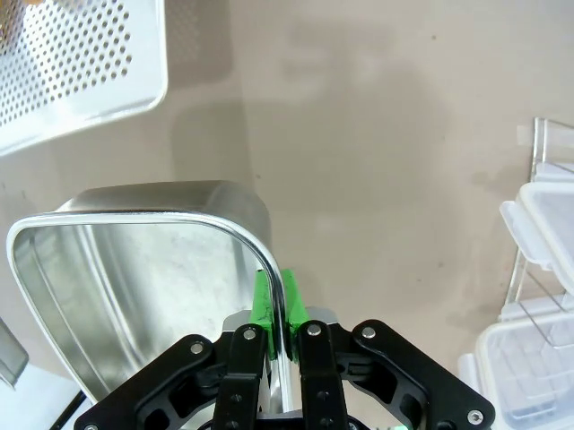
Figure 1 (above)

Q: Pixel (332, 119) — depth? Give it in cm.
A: 26.4 cm
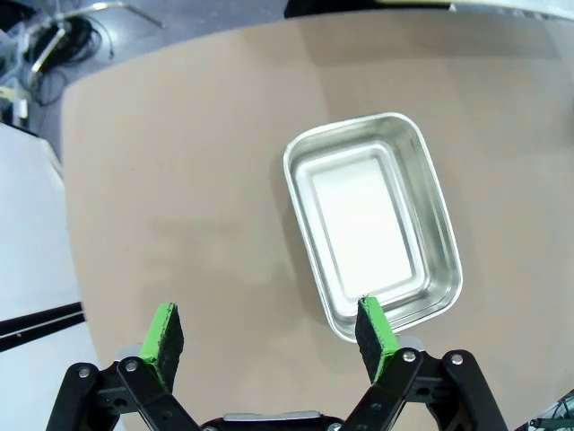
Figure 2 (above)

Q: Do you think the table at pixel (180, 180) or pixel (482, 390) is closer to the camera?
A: pixel (482, 390)
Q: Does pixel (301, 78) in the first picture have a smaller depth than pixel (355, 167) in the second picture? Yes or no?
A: yes
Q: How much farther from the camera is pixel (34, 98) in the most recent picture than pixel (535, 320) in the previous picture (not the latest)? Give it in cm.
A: 89.3 cm
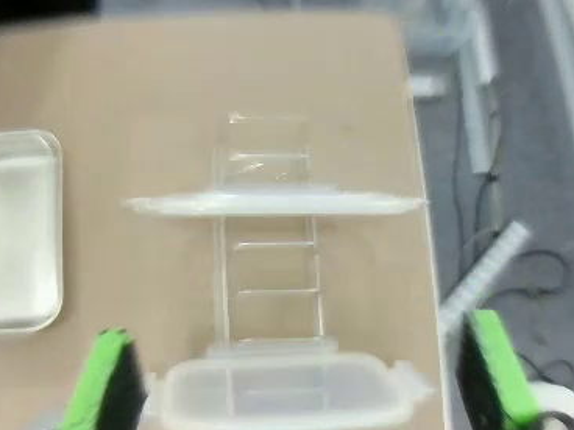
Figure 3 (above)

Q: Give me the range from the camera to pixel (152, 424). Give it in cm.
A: 49.8 cm
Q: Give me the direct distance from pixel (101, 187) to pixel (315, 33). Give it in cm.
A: 27.8 cm
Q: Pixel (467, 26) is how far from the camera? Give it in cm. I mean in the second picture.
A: 33.1 cm
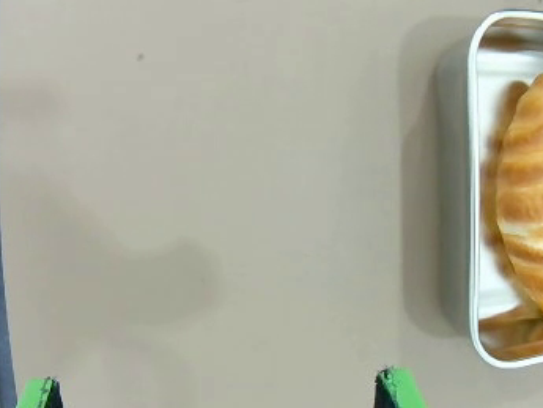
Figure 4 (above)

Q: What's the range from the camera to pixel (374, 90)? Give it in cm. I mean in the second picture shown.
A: 32.5 cm
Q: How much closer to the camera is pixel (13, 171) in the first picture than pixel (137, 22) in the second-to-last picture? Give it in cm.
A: 22.8 cm
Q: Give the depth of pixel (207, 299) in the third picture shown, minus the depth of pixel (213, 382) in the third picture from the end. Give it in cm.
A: 22.0 cm
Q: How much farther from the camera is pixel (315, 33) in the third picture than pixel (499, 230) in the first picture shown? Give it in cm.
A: 32.0 cm
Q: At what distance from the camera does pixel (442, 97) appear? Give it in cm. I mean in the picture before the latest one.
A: 159.3 cm
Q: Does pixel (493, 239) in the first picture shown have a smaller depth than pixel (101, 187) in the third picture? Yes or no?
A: yes
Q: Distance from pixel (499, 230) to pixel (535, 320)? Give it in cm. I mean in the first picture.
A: 12.1 cm
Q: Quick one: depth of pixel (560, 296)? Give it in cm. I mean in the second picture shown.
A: 31.4 cm
